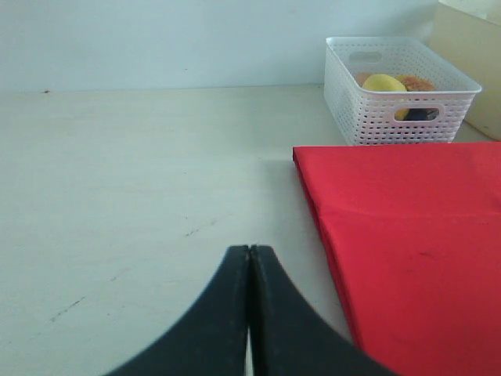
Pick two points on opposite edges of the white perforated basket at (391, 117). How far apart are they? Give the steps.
Real span ≈ 22.5 cm
Opposite edges: (324, 91), (481, 91)
Apparent span = 481 − 324 = 157 px
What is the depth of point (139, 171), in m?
0.463
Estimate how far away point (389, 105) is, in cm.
45.1
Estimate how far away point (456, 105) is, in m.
0.459
